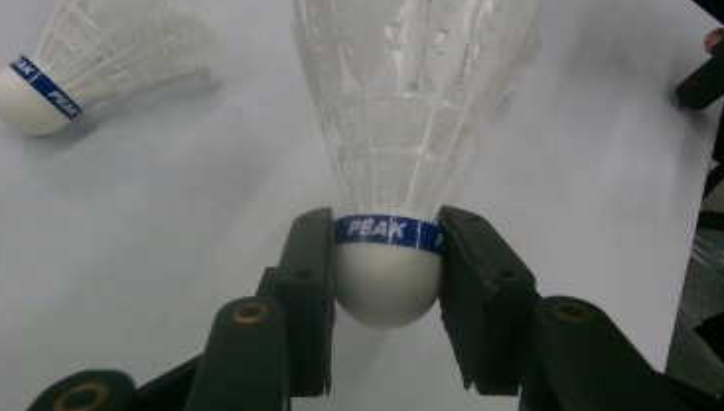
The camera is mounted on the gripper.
Query: Depth of the surface at <679, 91> from the viewer? Answer in a sentence.
Result: The camera sees the surface at <679, 91> at a depth of 30.8 centimetres.
Query: Compare the depth of the feather shuttlecock at <411, 99> and the surface at <634, 220>. Which is farther? Answer in a sentence.
Result: Measured from the camera, the farther of the feather shuttlecock at <411, 99> and the surface at <634, 220> is the surface at <634, 220>.
Query: Tell me the distance between the camera and the surface at <10, 20>. Answer in a sentence.
Result: From the viewpoint of this photo, the surface at <10, 20> is 18.1 centimetres away.
Query: Estimate the distance that separates the surface at <679, 91> and the surface at <79, 28>. Answer in a sentence.
Result: distance from the surface at <679, 91> to the surface at <79, 28> is roughly 36.0 centimetres
Query: Find the depth of the surface at <452, 374>. Answer in a sentence.
Result: The range from the camera to the surface at <452, 374> is 17.7 centimetres.
Query: What's the straight distance from the surface at <452, 374> over to the feather shuttlecock at <411, 99>? Answer in a sentence.
Result: The real-world distance between the surface at <452, 374> and the feather shuttlecock at <411, 99> is approximately 13.5 centimetres.
Query: Let me check the distance from the surface at <417, 60> to the surface at <12, 155>. Answer in a sentence.
Result: The real-world distance between the surface at <417, 60> and the surface at <12, 155> is approximately 16.4 centimetres.
Query: Please tell me the depth of the surface at <79, 28> as seen from the camera. Answer in a sentence.
Result: Seen from the camera, the surface at <79, 28> lies at a depth of 14.9 centimetres.
